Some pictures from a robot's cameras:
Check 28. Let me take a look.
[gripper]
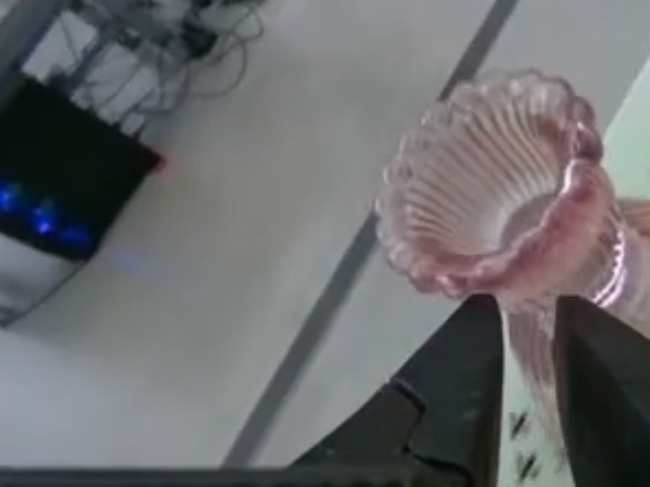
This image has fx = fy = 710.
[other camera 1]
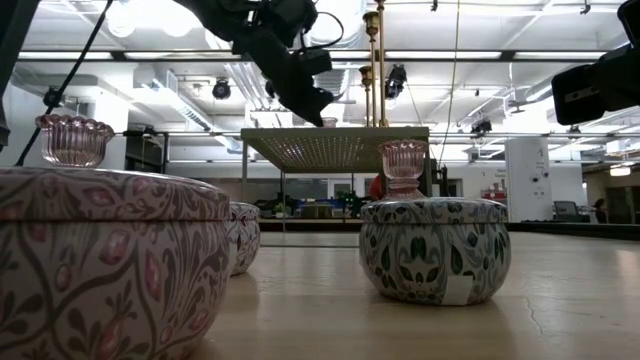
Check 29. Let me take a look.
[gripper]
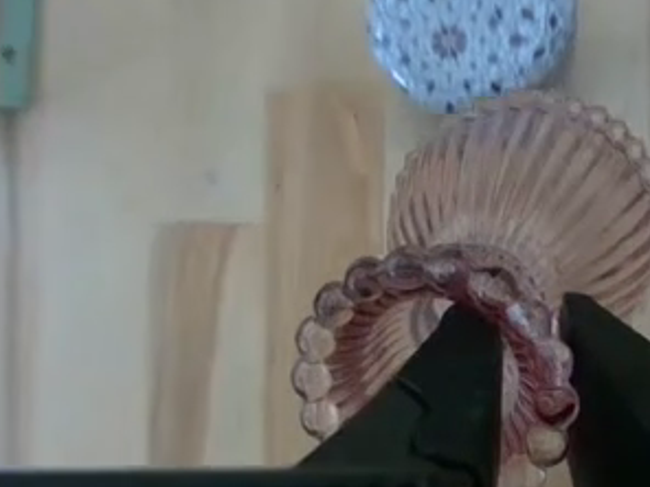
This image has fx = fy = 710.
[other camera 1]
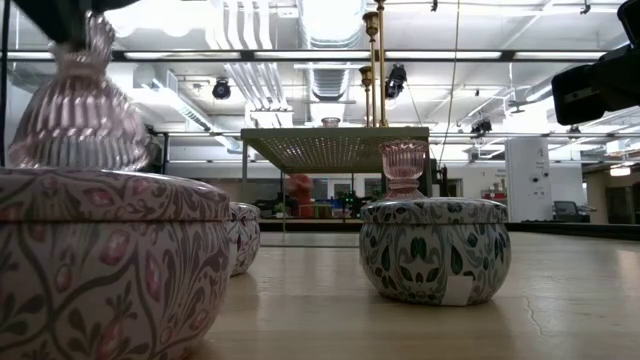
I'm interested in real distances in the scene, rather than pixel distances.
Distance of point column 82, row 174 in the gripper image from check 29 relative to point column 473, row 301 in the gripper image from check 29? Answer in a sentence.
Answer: My estimate is 0.22m.
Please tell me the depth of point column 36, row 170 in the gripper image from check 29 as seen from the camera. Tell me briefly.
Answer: Depth: 0.29m.
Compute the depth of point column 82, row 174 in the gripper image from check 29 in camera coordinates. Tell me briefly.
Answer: 0.29m from the camera.
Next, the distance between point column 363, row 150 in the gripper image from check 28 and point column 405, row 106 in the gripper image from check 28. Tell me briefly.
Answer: 0.17m
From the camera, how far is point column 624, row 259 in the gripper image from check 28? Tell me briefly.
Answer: Roughly 0.12m from the viewpoint.
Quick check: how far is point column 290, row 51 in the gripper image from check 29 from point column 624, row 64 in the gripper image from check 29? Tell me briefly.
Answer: Somewhere around 0.12m.
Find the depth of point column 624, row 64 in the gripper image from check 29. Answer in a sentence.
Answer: That's 0.23m.
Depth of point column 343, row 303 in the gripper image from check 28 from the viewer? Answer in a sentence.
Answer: It's 1.77m away.
